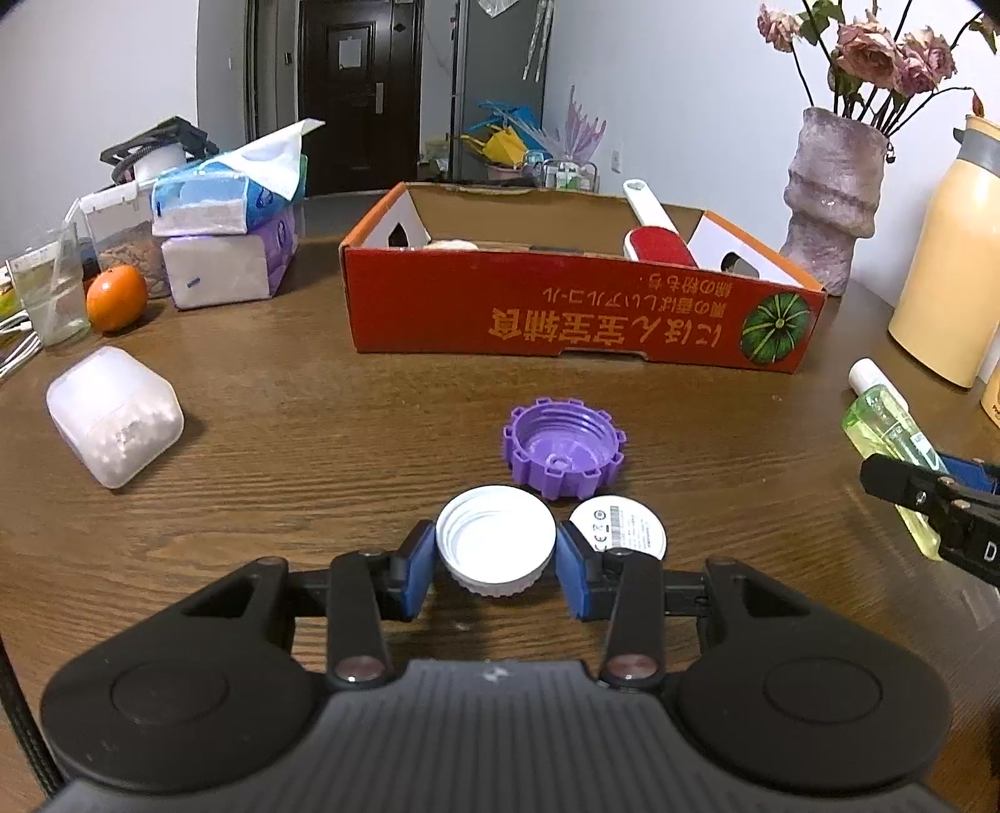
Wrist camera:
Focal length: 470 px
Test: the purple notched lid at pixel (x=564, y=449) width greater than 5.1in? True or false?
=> False.
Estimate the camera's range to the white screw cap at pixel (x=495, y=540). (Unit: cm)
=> 15.4cm from the camera.
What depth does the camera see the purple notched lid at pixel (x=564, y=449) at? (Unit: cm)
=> Close to 21.7cm.
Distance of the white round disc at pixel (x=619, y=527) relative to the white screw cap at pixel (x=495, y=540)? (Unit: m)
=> It comes to 0.055m.
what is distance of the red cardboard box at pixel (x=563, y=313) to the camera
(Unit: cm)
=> I'd say 27.6cm.
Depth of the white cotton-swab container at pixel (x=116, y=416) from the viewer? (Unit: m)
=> 0.179m.
